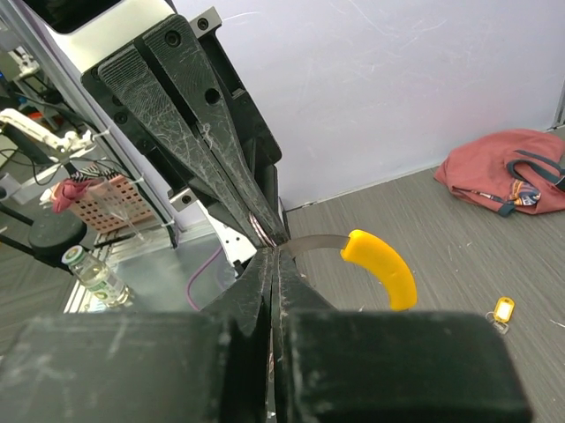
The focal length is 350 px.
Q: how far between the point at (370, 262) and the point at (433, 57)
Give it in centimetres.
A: 71.0
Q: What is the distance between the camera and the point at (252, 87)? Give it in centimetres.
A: 72.3
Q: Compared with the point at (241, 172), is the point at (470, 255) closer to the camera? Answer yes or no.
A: no
